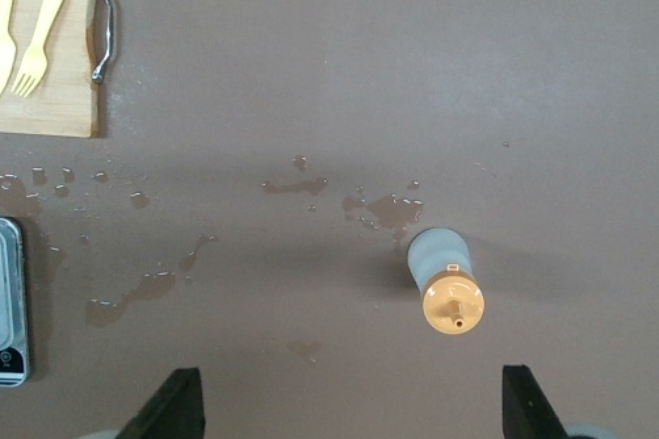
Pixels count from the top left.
What lateral correction lines the TCP up with the sauce bottle at (444,281)?
A: 6.2cm left
B: 6.2cm right
B
Advance the TCP 40cm along its approach direction: would it remain short of the sauce bottle at (444,281)?
A: Yes
B: No
B
